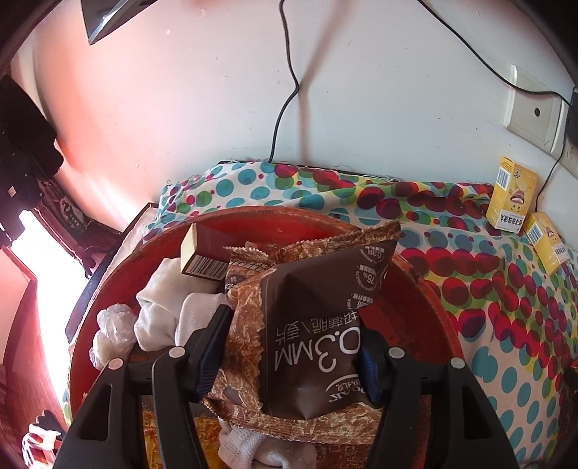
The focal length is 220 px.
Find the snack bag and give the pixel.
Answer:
[318, 325]

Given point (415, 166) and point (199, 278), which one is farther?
point (415, 166)

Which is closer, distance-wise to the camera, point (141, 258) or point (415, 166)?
point (141, 258)

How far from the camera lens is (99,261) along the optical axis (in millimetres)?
1006

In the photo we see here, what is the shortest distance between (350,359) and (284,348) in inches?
1.06

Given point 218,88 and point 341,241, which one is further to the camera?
point 218,88

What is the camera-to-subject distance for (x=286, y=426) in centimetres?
7.3

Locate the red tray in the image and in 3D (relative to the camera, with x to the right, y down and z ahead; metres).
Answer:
(414, 302), at (0.088, 0.036, 0.130)

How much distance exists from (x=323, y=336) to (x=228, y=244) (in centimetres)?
10.8

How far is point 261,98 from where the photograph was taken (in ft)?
0.783

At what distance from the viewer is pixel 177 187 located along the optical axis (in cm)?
38.9

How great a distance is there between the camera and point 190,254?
144mm

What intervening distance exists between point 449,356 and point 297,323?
102 millimetres

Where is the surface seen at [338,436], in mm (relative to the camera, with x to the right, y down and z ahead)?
(23, 83, 70)

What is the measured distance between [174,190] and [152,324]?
335mm

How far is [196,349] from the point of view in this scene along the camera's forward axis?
74 millimetres

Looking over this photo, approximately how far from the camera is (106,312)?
0.449 feet

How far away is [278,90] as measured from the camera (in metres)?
0.223

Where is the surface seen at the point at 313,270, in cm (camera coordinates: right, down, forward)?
(1.1, 0.9, 8.7)
